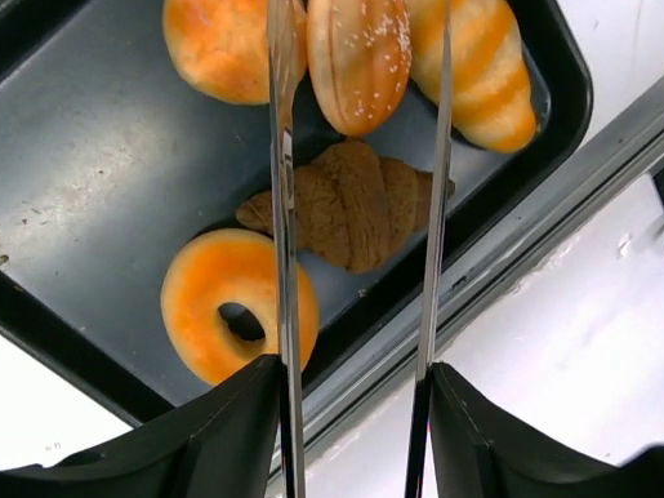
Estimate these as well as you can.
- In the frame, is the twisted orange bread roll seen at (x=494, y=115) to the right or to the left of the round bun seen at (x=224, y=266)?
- Right
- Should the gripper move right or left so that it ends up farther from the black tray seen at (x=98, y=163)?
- Right
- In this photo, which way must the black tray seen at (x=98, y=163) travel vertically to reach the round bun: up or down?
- Down
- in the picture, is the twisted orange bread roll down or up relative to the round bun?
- Up
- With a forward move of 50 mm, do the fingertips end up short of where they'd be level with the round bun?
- Yes
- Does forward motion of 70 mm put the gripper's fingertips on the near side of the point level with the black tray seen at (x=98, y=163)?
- Yes
